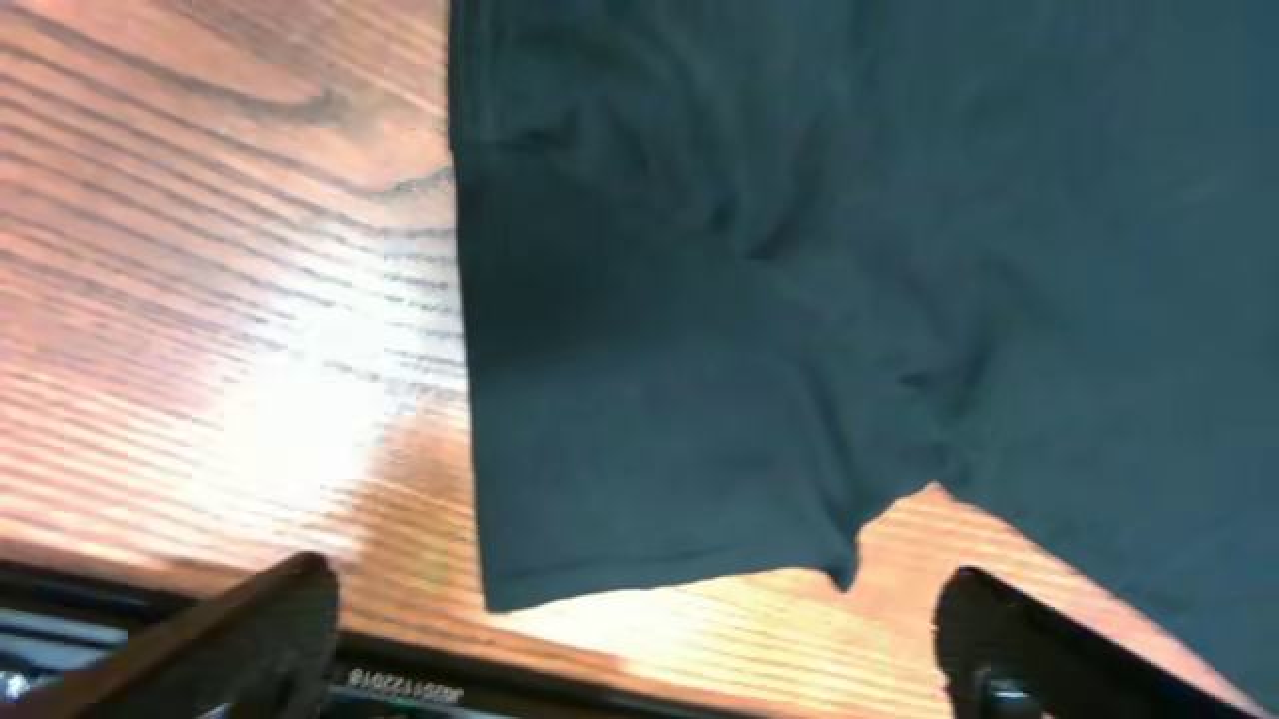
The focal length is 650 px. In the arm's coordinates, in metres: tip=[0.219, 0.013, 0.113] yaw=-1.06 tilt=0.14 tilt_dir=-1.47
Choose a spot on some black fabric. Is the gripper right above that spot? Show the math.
Black fabric: pixel (868, 232)
Where the gripper would land: (588, 273)
Error right in the image ≈ 0.090 m
Error up in the image ≈ 0.011 m
Image right, in the arm's axes = (cos(yaw), sin(yaw)) = (cos(-1.06), sin(-1.06)) = (0.489, -0.872)
Image up, in the arm's axes = (-sin(yaw), cos(yaw)) = (0.872, 0.489)
Move = error right × image right + error up × image up = 0.090 × (0.489, -0.872) + 0.011 × (0.872, 0.489) = (0.054, -0.073) m
Goal = tip + move = (0.219, 0.013) + (0.054, -0.073) = (0.273, -0.060) m
Distance to move = √(0.054² + (-0.073)²) = 0.091 m
Lined up (within 0.02 m)? 0.091 ≥ 0.02, so no
